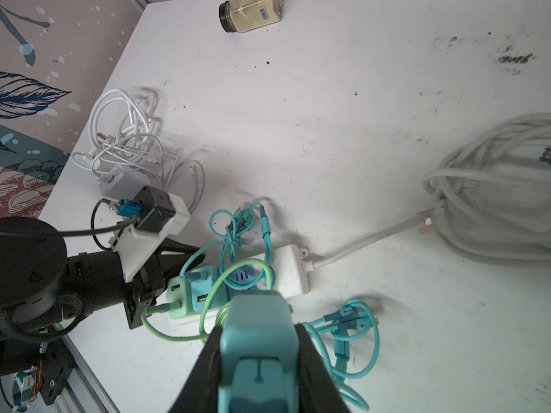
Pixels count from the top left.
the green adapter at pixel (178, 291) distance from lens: 25cm
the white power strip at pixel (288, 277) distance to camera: 26cm
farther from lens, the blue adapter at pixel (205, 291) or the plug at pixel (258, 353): the blue adapter
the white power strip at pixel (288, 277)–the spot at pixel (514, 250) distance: 20cm
